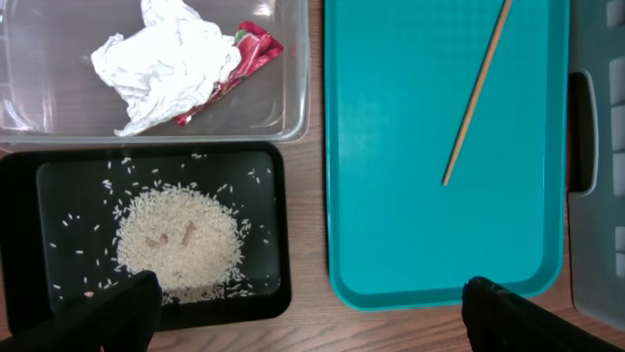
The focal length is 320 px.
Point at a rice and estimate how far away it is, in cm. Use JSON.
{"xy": [191, 255], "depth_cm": 35.4}
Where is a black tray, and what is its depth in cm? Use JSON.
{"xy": [68, 172], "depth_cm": 33.3}
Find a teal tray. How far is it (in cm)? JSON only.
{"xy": [422, 235], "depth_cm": 38.9}
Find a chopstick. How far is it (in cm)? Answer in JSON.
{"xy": [502, 19], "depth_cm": 38.4}
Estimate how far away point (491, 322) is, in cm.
8.1
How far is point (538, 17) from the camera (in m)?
0.391
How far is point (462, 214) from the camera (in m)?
0.394
